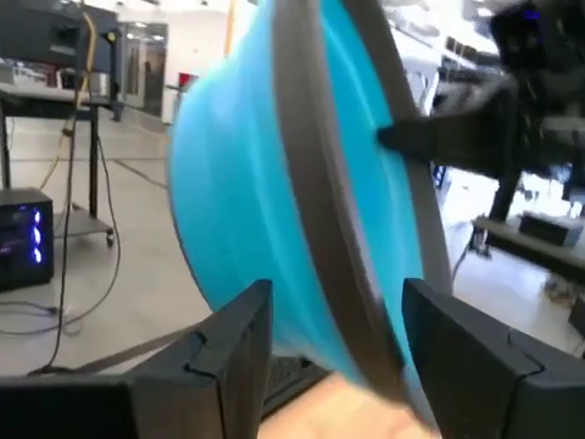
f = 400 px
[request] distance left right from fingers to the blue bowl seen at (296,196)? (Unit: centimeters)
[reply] 1.1 left
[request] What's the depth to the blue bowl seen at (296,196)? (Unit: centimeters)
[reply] 9.7
